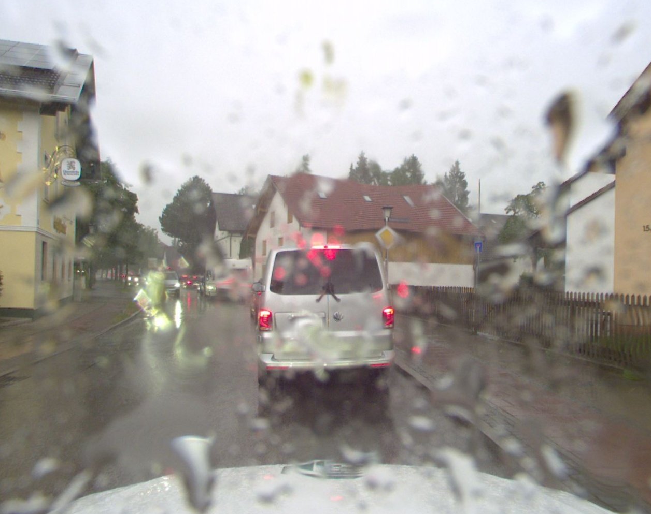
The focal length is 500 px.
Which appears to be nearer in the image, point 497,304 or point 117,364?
point 117,364

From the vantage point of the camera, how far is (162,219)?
79.4 metres

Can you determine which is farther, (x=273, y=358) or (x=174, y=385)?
(x=174, y=385)

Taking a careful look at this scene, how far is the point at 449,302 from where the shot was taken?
1319 centimetres

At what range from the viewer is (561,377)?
6789 millimetres

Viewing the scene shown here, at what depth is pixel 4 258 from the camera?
15265 mm

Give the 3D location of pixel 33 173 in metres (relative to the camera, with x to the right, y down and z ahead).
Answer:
(-9.09, -2.57, 15.56)

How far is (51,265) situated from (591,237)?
75.2ft

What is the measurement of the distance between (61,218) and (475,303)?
59.0 ft

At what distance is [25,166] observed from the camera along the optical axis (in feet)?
50.8

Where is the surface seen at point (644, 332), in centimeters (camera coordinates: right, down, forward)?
(410, 97, 654)

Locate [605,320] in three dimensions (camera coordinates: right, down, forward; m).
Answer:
(4.04, 0.91, 7.32)

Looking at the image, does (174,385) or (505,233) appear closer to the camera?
(174,385)

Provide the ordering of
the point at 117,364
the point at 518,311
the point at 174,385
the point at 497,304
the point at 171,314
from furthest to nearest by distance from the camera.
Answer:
the point at 171,314 > the point at 497,304 > the point at 518,311 > the point at 117,364 > the point at 174,385

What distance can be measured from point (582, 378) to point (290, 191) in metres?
33.2

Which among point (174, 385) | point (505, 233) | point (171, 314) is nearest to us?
point (174, 385)

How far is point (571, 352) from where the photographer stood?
8.09m

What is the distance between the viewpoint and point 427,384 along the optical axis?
246 inches

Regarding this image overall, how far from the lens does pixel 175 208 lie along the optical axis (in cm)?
7886

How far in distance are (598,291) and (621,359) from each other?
1058mm

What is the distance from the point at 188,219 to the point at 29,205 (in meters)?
62.5

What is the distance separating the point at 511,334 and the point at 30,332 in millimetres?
12325

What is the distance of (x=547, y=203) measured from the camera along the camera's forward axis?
97.8 feet
